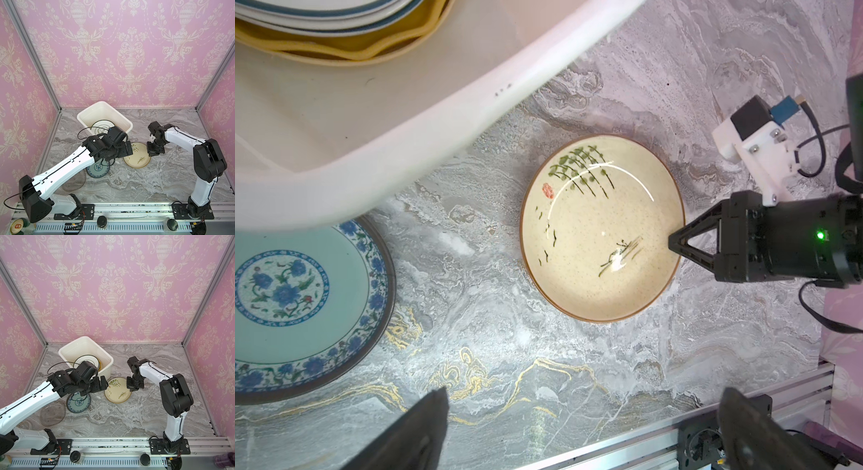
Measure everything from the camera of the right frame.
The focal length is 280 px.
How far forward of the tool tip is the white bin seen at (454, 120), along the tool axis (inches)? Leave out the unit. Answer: 1.5
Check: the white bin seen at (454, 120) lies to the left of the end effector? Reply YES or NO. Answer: YES.
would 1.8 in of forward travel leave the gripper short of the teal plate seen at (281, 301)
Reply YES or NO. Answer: YES.
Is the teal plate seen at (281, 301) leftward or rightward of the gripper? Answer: left
